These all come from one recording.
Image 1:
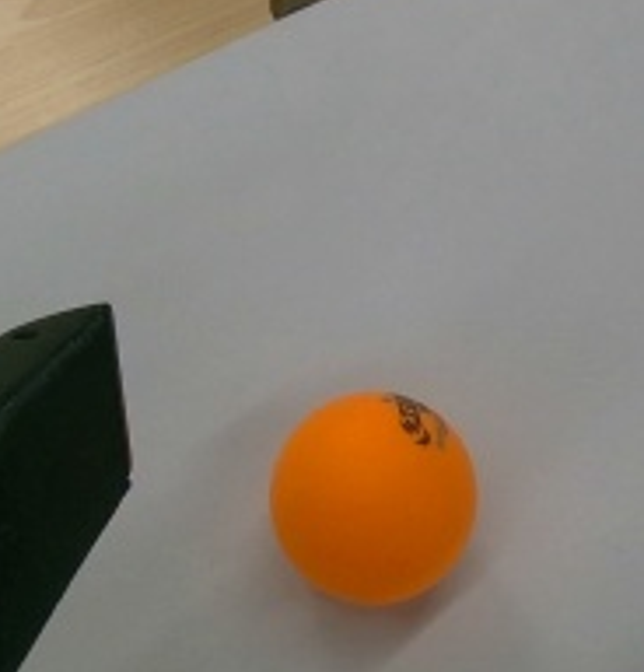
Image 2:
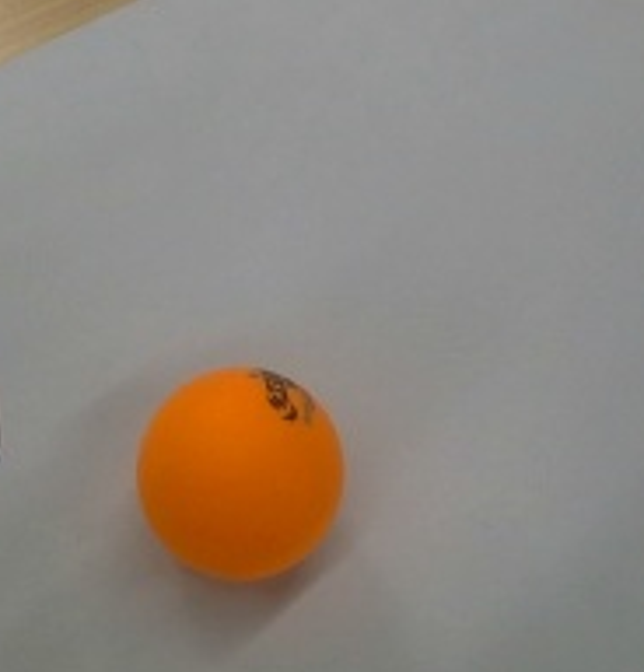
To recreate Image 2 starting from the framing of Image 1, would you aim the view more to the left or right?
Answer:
right
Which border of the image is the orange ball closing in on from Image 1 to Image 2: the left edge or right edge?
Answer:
left edge
